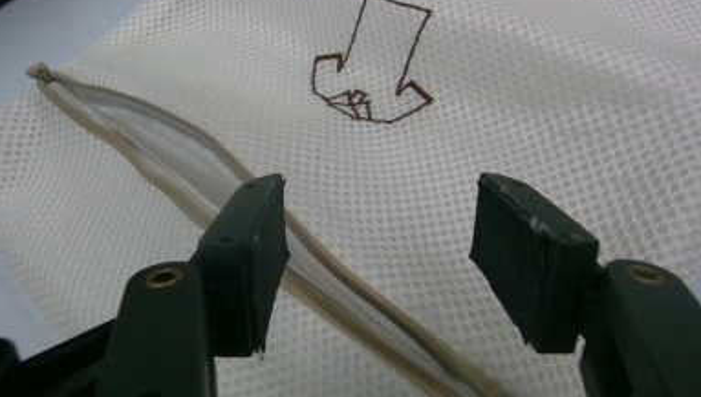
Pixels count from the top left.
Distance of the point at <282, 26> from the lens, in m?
0.206 metres.
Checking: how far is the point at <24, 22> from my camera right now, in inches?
Approximately 9.7 inches.
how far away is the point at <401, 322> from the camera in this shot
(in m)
Looks like 0.127 metres.
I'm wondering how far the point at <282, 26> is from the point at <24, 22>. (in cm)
Roughly 17.3 centimetres in a straight line.
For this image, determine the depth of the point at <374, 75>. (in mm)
185 millimetres from the camera.
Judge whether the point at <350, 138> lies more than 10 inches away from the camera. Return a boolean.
false
